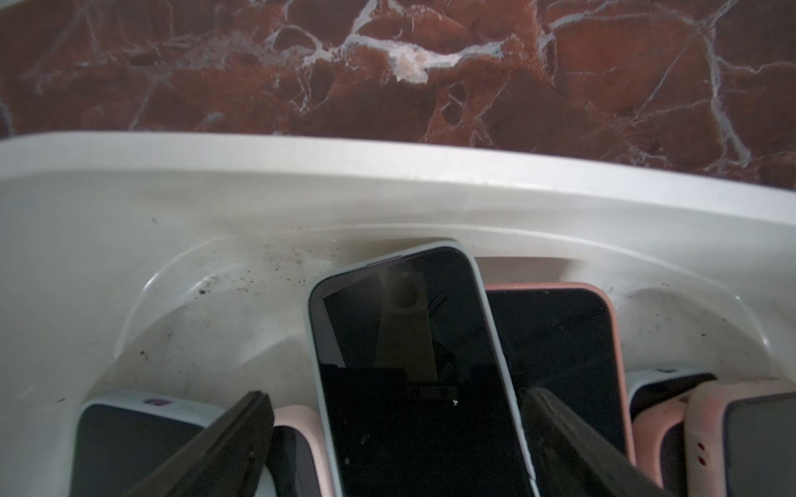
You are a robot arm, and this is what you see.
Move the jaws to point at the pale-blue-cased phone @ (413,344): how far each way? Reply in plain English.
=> Move 7 mm to the right and 5 mm up.
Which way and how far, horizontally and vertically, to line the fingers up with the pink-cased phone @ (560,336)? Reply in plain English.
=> 69 mm to the right and 4 mm up.
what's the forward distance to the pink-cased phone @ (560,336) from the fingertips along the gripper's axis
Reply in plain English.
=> Roughly 26 mm ahead of the tips.
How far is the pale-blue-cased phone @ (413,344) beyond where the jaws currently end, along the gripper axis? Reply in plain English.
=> 21 mm more.
